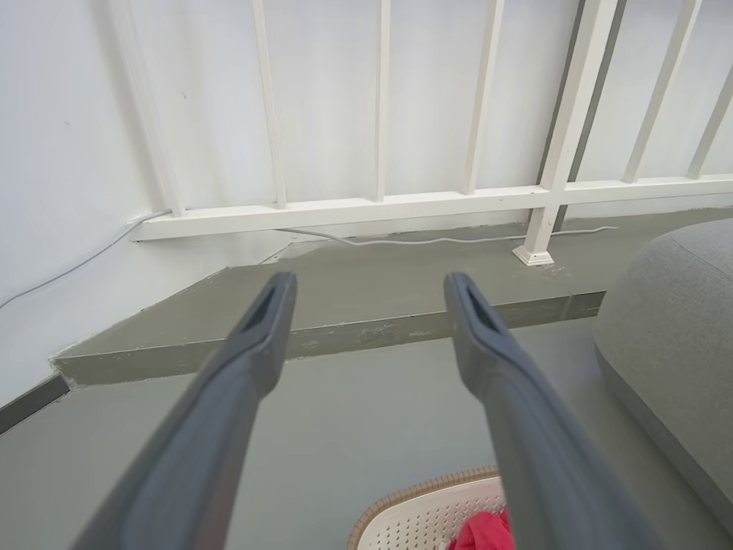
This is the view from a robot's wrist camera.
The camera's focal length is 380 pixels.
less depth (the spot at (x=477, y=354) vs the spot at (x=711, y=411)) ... The spot at (x=477, y=354).
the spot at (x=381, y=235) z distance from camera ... 1010 mm.
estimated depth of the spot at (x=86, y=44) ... 500 mm.
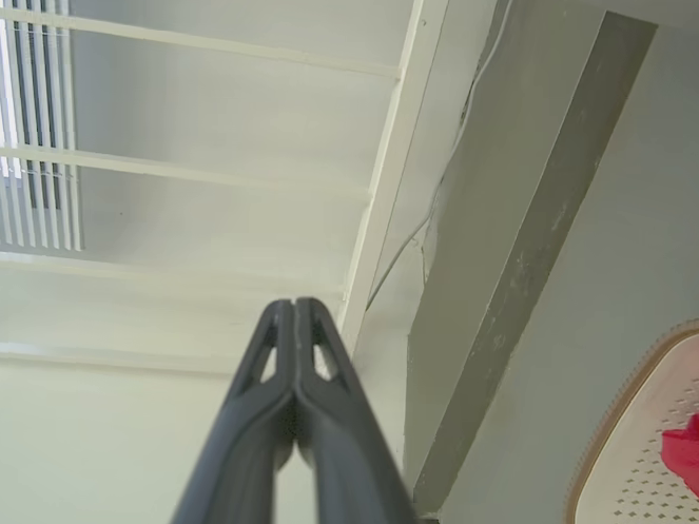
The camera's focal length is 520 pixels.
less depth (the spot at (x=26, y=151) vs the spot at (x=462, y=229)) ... The spot at (x=26, y=151).
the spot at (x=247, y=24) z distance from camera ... 922 mm.
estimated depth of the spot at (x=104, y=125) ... 938 mm.
